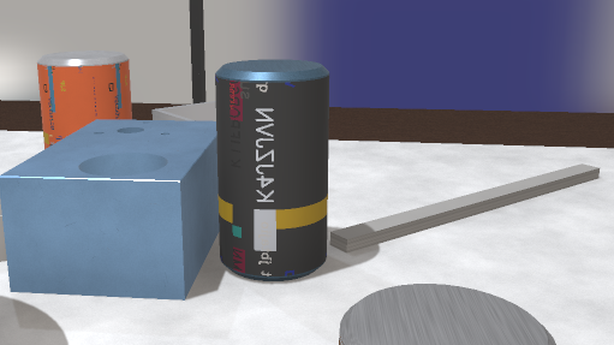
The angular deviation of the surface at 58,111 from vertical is 0°.
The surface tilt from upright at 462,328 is 90°.
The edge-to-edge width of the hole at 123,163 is 5.1 centimetres.
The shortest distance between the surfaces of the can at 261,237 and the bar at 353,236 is 1.3 centimetres.
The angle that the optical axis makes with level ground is 16°.
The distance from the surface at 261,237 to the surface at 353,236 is 8.0 centimetres.
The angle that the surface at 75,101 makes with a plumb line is 0°.
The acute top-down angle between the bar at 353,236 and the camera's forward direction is 52°.
